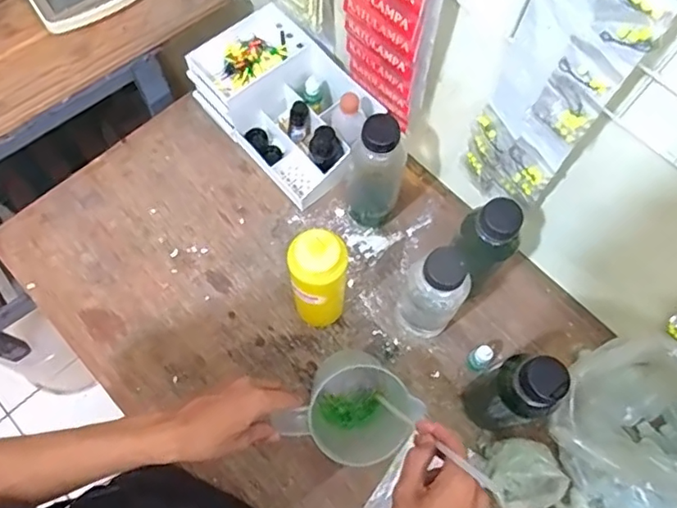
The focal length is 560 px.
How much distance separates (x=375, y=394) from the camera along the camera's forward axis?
647 mm

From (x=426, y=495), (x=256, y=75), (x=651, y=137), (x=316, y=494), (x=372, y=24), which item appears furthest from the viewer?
(x=256, y=75)

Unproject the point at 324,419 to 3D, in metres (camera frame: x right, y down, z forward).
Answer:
(-0.016, 0.192, 0.650)

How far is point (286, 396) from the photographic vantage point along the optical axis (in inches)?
21.52

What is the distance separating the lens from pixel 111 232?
0.73m

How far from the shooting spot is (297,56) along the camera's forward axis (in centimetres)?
72.3

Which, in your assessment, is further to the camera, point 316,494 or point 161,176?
point 161,176

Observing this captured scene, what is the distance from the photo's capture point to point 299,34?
0.74m

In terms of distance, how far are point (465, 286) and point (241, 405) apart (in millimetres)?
245

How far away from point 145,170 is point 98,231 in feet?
0.34

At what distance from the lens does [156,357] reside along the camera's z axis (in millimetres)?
671

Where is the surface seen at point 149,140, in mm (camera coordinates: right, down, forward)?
(-261, -157, 774)

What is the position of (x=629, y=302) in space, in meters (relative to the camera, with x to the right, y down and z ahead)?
(0.332, 0.056, 0.641)

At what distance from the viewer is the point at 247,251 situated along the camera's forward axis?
2.386 ft

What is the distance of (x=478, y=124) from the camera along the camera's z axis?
1.945 ft

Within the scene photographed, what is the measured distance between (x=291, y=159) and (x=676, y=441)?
0.58 m

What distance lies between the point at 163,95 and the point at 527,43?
590mm

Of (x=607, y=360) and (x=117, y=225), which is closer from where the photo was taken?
(x=607, y=360)

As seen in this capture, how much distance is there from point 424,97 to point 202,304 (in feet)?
1.20

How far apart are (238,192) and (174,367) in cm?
23.9

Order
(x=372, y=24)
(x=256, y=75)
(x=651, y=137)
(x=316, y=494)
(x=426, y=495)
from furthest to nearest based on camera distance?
(x=256, y=75) > (x=316, y=494) > (x=372, y=24) > (x=651, y=137) > (x=426, y=495)

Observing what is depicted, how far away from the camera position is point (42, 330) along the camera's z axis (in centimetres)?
128.8

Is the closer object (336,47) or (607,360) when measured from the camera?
(607,360)
